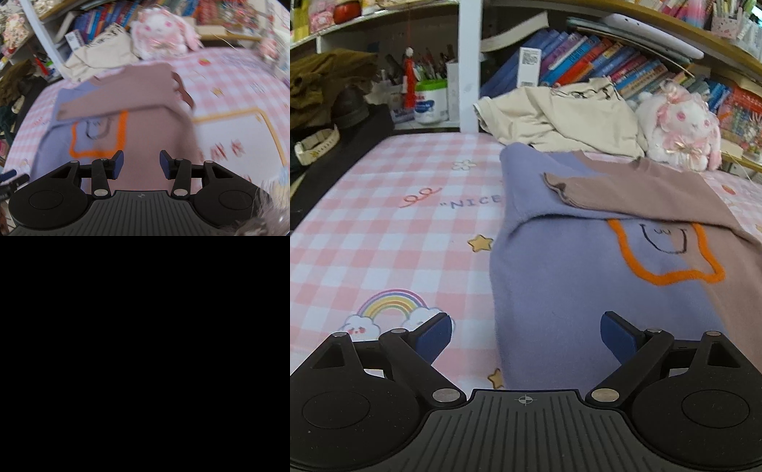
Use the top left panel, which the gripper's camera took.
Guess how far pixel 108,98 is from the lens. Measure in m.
Around 0.32 m.
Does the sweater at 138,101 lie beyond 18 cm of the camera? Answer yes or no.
Yes.
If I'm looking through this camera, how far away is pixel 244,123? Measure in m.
Around 0.20 m.
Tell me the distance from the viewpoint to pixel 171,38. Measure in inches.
Around 13 in.
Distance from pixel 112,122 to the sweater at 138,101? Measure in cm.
Around 7 cm.
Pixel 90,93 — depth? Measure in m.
Around 0.35 m.
